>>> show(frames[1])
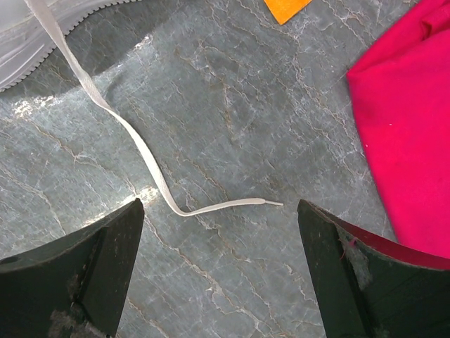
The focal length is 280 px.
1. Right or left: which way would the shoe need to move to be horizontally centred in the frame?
right
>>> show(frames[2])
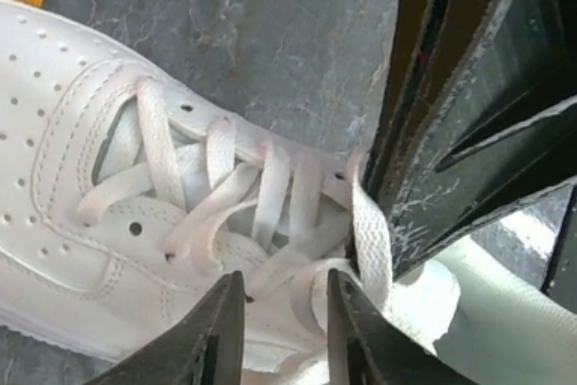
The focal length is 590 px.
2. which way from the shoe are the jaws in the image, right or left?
right
